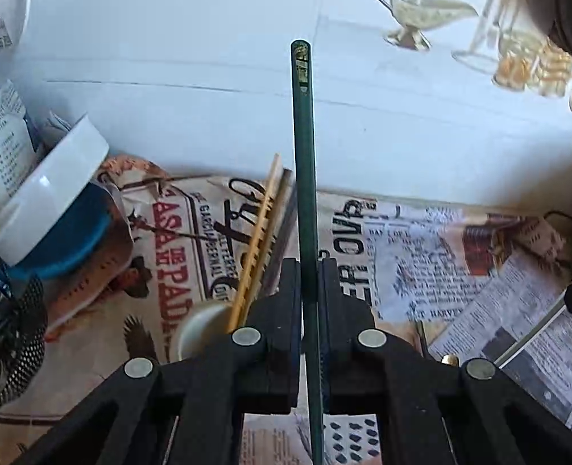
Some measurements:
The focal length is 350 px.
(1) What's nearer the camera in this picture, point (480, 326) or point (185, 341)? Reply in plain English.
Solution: Point (185, 341), by the look of it.
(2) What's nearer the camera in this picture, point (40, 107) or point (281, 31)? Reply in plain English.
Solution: Point (281, 31), by the look of it.
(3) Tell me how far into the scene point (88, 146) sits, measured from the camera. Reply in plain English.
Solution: About 29.1 centimetres from the camera.
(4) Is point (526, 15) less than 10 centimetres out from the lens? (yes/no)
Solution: No
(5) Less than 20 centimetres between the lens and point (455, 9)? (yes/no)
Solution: No
